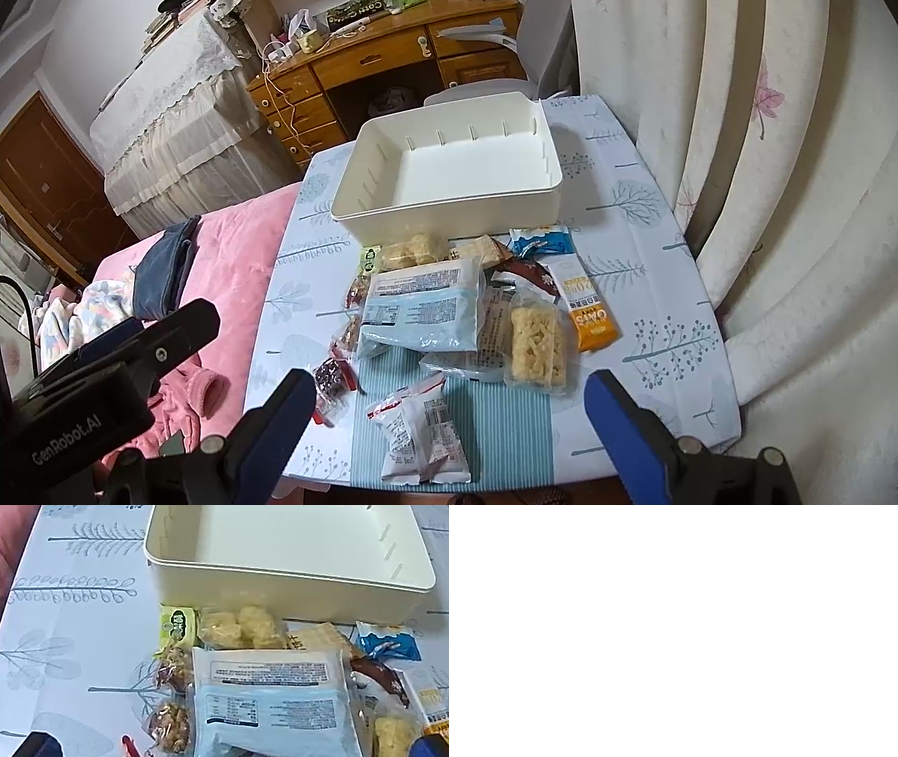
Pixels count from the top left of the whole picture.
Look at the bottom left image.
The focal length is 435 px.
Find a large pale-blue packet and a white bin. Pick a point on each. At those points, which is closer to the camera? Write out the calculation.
Large pale-blue packet: pixel (276, 715), depth ≈ 36.7 cm
White bin: pixel (290, 581), depth ≈ 42.8 cm
Comparison: 36.7 < 42.8
Answer: large pale-blue packet
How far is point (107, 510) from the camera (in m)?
0.589
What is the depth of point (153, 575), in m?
0.435
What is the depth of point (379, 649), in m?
0.471
